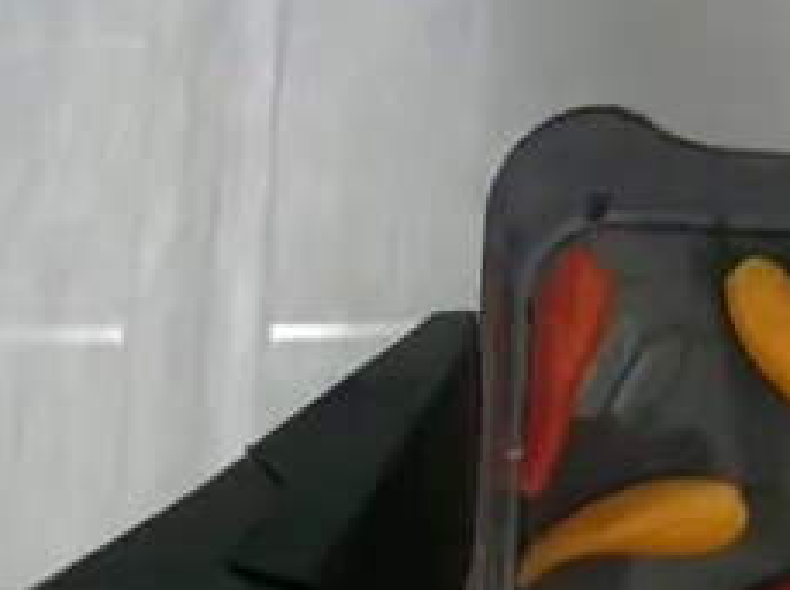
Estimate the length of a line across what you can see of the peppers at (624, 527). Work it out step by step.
Physical span ≈ 5.0 cm
Edges: (533, 542), (745, 509)
Apparent span = sqrt((745 - 533)^2 + (542 - 509)^2) = 215 px
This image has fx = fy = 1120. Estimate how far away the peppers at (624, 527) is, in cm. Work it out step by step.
Depth = focal length * physical span / apparent span = 1120 * 5.0 / 215 = 26.0 cm
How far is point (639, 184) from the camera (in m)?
0.260
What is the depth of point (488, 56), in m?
0.293
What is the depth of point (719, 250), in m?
0.282
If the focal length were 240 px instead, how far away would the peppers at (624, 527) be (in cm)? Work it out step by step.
Depth = focal length * physical span / apparent span = 240 * 5.0 / 215 = 5.6 cm
